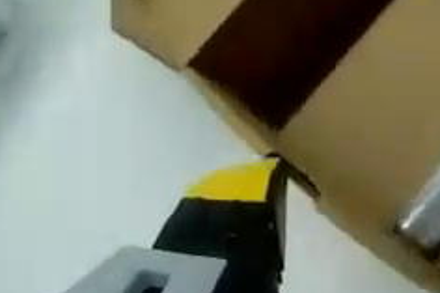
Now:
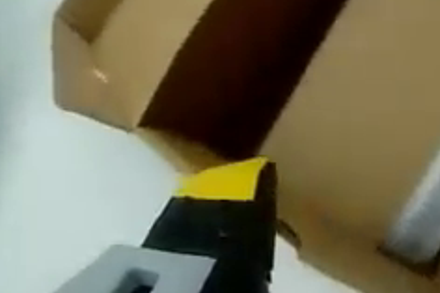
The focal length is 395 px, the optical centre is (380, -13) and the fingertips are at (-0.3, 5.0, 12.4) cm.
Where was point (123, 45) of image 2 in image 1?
[177, 1]
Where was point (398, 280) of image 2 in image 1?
[407, 256]
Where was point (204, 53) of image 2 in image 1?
[257, 14]
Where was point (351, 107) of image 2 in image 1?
[386, 91]
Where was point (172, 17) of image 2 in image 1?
out of view
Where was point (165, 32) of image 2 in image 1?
out of view
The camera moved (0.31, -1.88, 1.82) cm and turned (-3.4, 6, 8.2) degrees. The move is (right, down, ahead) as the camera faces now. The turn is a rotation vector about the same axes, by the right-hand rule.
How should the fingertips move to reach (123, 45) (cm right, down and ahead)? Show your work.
Same point in image 1: (177, 1)
Lens distortion: too large to triangulate
Estimated depth ≈ 19.7 cm
Right of the camera ≈ -15.2 cm
Down from the camera ≈ 3.5 cm
From the fingertips = (right, down, depth) - fingertips = (-15.2, 3.5, 19.7) - (-0.3, 5.0, 12.4) = (-14.9, -1.5, 7.3) cm
Between the fingers? no
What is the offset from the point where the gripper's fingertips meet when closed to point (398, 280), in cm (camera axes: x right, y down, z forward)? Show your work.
Same point in image 1: (407, 256)
Lens distortion: too large to triangulate
Estimated depth ≈ 13.2 cm
Right of the camera ≈ 0.7 cm
Down from the camera ≈ 12.3 cm
From the fingertips = (right, down, depth) - fingertips = (0.7, 12.3, 13.2) - (-0.3, 5.0, 12.4) = (1.0, 7.3, 0.8) cm
Between the fingers? no
